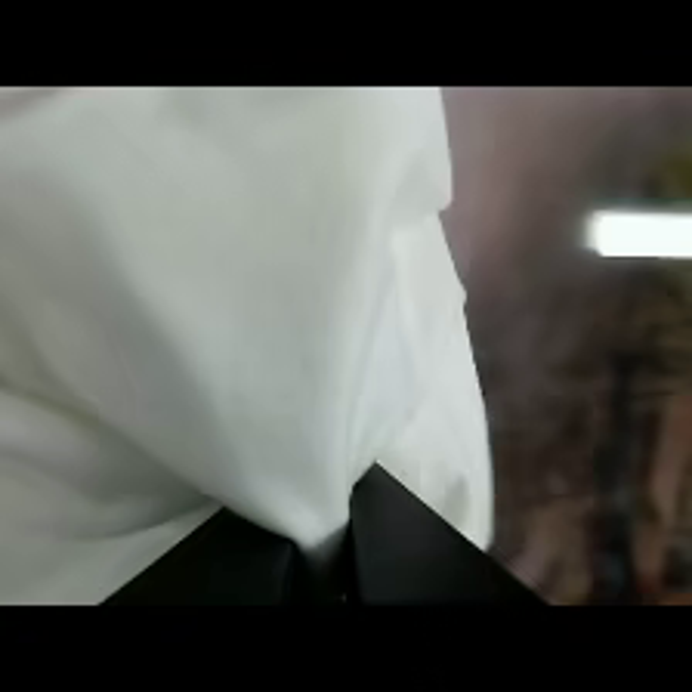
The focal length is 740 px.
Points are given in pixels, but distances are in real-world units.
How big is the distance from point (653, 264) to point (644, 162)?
0.068 metres

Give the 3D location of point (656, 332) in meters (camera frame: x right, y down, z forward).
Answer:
(0.230, -0.018, 0.511)

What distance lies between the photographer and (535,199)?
45.2cm

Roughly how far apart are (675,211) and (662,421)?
0.146 meters

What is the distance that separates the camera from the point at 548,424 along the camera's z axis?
47.4 cm

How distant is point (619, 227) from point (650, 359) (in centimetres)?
9.6

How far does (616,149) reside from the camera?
47.9 centimetres

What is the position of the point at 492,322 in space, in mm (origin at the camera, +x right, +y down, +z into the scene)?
(102, -21, 445)

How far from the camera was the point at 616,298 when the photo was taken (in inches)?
19.35

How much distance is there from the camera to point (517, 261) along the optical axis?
1.476ft

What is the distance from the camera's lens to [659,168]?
497 mm

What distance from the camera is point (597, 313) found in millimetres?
485

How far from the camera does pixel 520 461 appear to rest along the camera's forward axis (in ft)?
1.531

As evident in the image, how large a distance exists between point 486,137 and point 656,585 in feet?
1.104

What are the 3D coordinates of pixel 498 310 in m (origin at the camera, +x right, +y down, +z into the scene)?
(0.106, -0.029, 0.446)

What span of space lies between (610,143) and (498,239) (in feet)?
0.360

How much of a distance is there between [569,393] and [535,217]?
11.6cm

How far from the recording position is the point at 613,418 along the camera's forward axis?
1.642 ft
